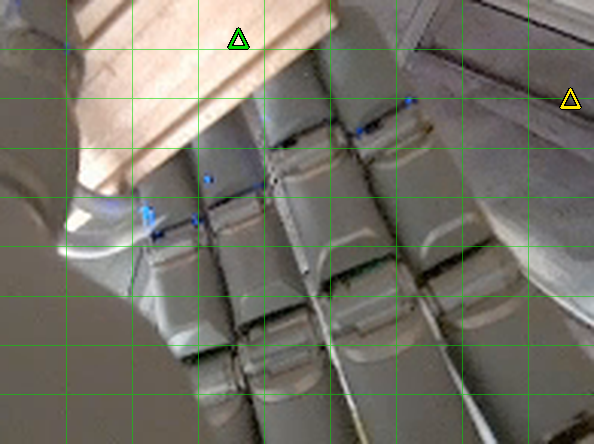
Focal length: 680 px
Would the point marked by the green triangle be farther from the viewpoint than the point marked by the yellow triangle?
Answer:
No
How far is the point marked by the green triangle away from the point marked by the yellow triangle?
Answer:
Approx. 54.0 centimetres
